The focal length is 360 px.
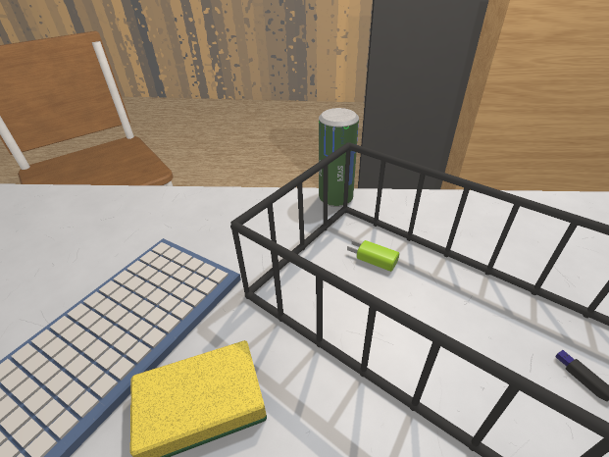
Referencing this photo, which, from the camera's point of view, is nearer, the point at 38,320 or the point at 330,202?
the point at 38,320

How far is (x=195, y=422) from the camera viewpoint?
287mm

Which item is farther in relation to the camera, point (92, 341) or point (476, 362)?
point (92, 341)

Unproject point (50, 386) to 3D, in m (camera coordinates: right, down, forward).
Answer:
(-0.226, 0.141, 0.324)

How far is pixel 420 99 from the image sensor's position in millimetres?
1346

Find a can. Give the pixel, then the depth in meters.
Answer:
[331,138], 0.474 meters

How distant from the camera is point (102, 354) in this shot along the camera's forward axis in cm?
35.1

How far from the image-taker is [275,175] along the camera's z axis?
212.8cm

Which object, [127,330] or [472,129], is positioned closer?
[127,330]

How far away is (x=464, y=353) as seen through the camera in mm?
236

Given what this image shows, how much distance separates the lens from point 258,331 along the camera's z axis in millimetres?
382

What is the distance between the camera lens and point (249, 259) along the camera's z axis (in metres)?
0.466

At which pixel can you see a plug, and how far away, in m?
[376,254], 0.440 m

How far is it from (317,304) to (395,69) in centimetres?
119.0

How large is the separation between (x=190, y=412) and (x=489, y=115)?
3.915 feet

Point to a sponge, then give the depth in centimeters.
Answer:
[193,402], 29.9 centimeters

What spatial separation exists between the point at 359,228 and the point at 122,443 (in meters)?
0.356

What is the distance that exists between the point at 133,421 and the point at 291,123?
256.5 cm

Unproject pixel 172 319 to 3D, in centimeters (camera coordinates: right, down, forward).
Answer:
(-13.7, 9.4, 37.7)

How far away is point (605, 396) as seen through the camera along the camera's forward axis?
312 mm
